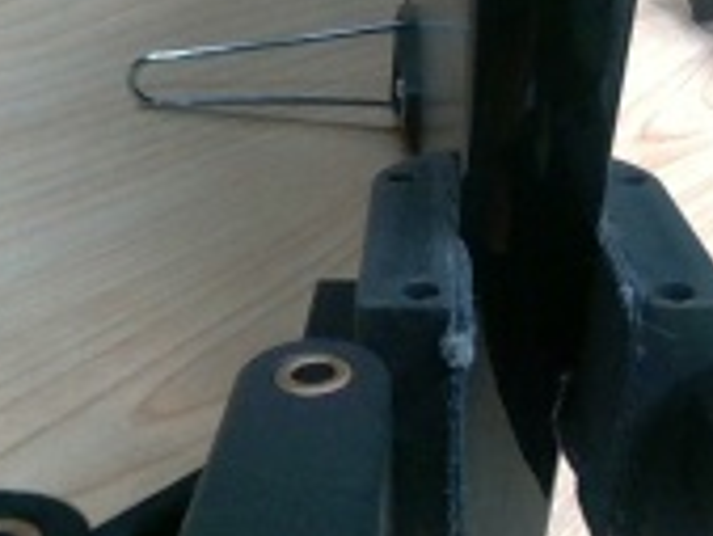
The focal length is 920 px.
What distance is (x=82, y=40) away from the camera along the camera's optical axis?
24.3 cm

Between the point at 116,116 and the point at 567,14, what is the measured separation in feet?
0.564

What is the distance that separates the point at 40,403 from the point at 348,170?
99 millimetres

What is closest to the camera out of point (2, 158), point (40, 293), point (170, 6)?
point (40, 293)

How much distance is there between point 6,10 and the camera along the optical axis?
24.3 cm

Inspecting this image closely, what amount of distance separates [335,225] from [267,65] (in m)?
0.064

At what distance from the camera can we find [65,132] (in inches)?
8.55

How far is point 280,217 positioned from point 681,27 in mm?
220

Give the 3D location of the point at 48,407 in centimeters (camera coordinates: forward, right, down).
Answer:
(16.8, -5.4, 2.4)

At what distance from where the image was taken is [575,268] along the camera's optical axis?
86 mm

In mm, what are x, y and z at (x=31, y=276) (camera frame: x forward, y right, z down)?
(186, -64, 1)

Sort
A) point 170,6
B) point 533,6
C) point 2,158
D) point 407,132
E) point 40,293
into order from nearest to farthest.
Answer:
1. point 533,6
2. point 40,293
3. point 2,158
4. point 407,132
5. point 170,6

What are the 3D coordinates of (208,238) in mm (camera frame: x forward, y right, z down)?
(206, -32, -7)

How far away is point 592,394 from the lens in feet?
0.285

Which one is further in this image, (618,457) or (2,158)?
(2,158)

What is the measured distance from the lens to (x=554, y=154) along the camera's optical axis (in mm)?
80

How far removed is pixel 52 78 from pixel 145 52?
28mm

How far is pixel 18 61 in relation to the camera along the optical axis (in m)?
0.231

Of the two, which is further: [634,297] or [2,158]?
[2,158]

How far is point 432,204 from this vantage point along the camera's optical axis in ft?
0.325

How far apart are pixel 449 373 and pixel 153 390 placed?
4.19 inches

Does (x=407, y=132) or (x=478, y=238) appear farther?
(x=407, y=132)

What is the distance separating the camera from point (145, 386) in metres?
0.176
